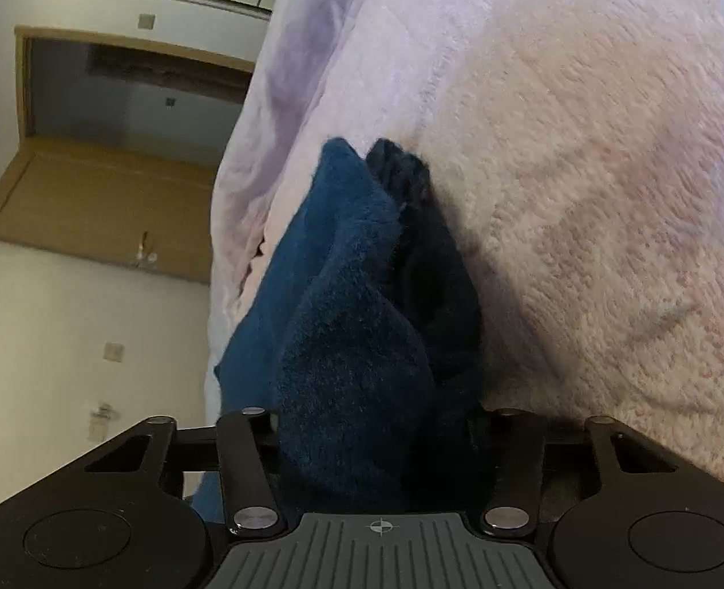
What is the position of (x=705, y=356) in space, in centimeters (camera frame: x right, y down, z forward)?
(7.7, 1.4, 7.3)

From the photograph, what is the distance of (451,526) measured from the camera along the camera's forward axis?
0.056 m

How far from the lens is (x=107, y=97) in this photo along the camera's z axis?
2.632 meters

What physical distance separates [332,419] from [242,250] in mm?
699

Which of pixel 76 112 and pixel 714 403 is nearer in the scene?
pixel 714 403

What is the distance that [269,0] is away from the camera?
5.222 ft

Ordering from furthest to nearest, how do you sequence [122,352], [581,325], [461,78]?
[122,352] → [461,78] → [581,325]

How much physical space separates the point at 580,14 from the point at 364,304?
0.456ft

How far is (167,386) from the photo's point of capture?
67.29 inches

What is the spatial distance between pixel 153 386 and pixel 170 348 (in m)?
0.201

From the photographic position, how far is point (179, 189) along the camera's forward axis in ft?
7.064

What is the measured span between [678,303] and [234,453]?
10.5 centimetres

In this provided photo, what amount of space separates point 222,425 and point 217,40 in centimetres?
211.6

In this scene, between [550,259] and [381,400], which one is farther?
[550,259]

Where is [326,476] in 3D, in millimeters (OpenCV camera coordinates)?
(-8, 40, 88)

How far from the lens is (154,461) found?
7.0cm

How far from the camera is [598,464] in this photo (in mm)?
66

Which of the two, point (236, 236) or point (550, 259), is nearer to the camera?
point (550, 259)

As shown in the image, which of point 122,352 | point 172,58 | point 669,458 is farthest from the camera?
point 172,58

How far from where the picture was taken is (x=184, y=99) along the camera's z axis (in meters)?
2.793

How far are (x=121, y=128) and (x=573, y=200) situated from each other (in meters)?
3.632

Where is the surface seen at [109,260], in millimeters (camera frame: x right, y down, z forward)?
(-1229, -161, 1824)

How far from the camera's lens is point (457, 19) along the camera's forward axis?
237 mm
